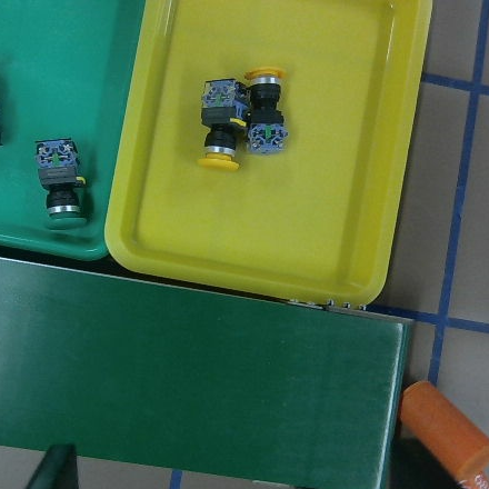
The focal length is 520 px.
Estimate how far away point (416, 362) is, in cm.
51.3
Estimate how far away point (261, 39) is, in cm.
50.0
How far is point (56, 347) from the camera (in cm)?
41.9
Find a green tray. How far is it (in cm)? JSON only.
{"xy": [62, 55], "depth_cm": 48.6}
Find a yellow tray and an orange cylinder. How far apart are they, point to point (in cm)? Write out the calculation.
Yellow tray: at (297, 225), depth ~ 50.1 cm
Orange cylinder: at (450, 436), depth ~ 44.6 cm
Difference in the image plane ~ 22.3 cm
Depth difference = 50.1 - 44.6 = 5.5 cm
Straight-line distance = sqrt(difference in the image plane**2 + depth difference**2) = sqrt(22.3**2 + 5.5**2) = 23.0 cm
